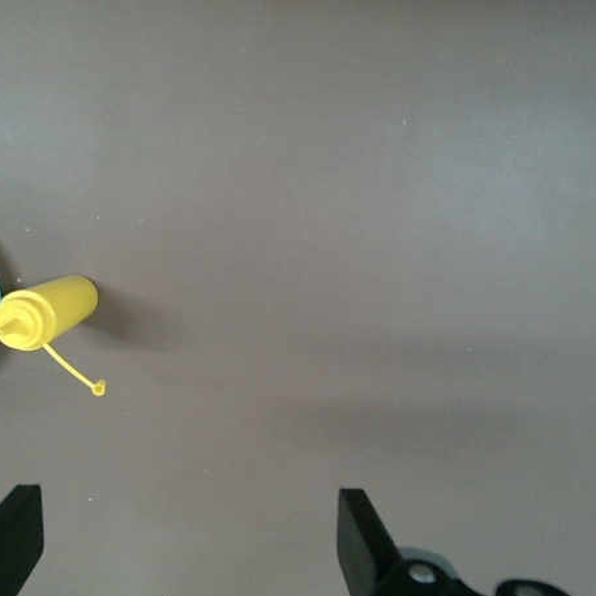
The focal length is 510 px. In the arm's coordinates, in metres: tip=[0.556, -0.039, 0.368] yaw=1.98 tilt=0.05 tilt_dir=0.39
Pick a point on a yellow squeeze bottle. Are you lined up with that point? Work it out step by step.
Yellow squeeze bottle: at (31, 316)
Spot straight below the gripper: (213, 315)
Gap right in the image ≈ -0.134 m
Gap up in the image ≈ 0.025 m
Image right, in the arm's axes = (cos(yaw), sin(yaw)) = (cos(1.98), sin(1.98)) = (-0.398, 0.917)
Image up, in the arm's axes = (-sin(yaw), cos(yaw)) = (-0.917, -0.398)
Move = gap right × image right + gap up × image up = -0.134 × (-0.398, 0.917) + 0.025 × (-0.917, -0.398) = (0.030, -0.133) m
New position = tip + move = (0.556, -0.039) + (0.030, -0.133) = (0.586, -0.172) m
Length of the move = √(0.030² + (-0.133)²) = 0.136 m
Lined up (within 0.02 m)? 0.136 ≥ 0.02, so no
